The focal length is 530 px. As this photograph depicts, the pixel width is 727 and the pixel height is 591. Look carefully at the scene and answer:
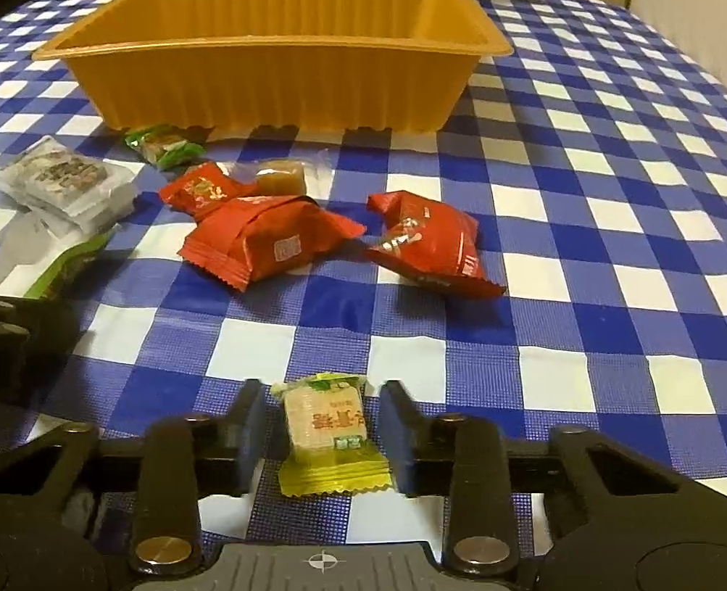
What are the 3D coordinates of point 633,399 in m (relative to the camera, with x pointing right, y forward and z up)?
(0.100, 0.181, -0.039)

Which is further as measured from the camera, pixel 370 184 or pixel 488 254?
pixel 370 184

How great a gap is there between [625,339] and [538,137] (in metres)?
0.170

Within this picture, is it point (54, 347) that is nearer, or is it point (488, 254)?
point (54, 347)

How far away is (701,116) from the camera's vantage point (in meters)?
0.389

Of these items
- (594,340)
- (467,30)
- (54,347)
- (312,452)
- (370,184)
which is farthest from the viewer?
(467,30)

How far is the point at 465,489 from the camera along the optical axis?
73 mm

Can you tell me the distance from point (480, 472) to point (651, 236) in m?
0.230

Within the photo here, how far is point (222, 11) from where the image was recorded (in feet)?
1.334

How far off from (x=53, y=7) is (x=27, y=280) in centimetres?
57.5

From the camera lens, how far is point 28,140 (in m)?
0.299

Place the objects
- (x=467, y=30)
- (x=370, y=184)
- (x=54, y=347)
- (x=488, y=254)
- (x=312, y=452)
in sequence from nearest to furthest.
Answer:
1. (x=312, y=452)
2. (x=54, y=347)
3. (x=488, y=254)
4. (x=370, y=184)
5. (x=467, y=30)

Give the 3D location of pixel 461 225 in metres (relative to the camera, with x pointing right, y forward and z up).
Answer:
(0.038, 0.206, 0.026)

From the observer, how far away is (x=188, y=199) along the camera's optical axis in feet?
0.783

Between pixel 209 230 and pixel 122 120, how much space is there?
15.7 centimetres

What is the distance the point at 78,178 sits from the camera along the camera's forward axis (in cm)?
23.2

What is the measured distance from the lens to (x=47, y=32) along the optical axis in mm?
467

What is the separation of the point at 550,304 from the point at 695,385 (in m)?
0.071

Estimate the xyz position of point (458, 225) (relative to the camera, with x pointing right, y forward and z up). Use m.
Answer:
(0.037, 0.205, 0.026)

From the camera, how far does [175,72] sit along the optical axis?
0.895ft

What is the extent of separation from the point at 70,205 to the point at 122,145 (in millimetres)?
91

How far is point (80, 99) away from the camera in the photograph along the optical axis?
0.344 meters
